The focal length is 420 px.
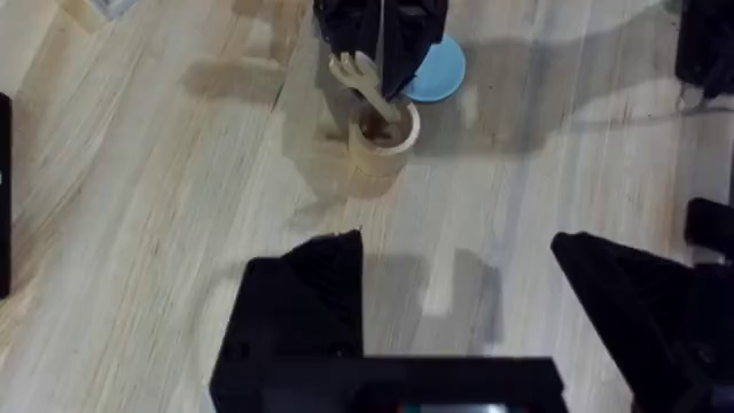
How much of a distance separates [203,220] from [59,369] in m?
0.162

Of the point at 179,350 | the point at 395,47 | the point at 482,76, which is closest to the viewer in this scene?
the point at 395,47

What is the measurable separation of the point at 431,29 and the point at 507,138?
17.1cm

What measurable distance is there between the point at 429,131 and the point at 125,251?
0.293 meters

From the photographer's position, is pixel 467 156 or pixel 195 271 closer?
pixel 195 271

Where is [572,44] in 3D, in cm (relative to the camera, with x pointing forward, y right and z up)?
(43.3, 21.7, 17.2)

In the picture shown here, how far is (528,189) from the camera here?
15.55 inches

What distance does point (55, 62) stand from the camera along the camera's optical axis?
392mm

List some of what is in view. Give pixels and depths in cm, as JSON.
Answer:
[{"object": "fork", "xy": [362, 78], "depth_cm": 27.7}, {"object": "cup", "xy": [382, 135], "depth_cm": 38.2}]

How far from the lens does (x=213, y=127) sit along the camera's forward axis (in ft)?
1.274

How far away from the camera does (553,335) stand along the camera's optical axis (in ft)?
1.206

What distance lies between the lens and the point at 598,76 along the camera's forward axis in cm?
42.6

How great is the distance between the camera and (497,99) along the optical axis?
0.413m

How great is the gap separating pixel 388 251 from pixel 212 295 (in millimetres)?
156

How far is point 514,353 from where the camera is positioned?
362mm

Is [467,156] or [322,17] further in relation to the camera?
[467,156]

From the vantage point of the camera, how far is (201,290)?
357mm

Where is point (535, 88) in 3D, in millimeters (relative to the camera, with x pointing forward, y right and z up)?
(418, 172, 122)
